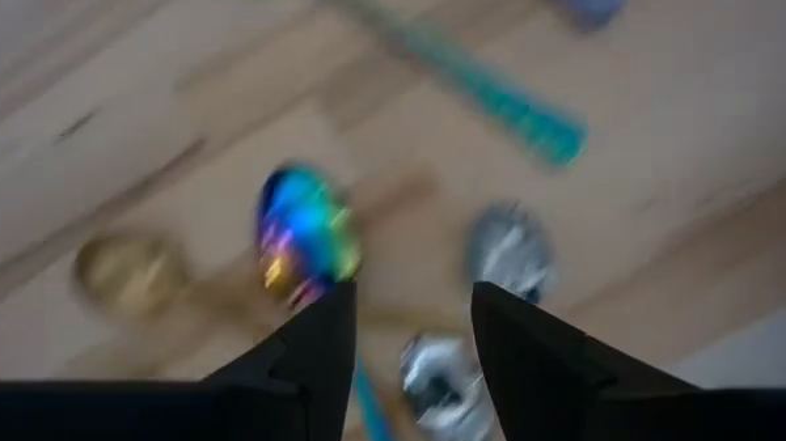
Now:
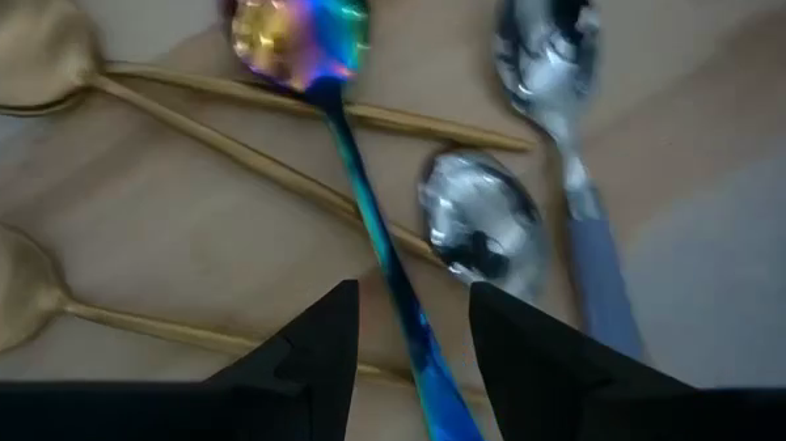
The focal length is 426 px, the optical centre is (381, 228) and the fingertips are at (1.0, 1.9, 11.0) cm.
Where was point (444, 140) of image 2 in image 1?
[427, 325]
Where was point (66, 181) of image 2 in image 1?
[160, 356]
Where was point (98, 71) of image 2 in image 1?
[182, 285]
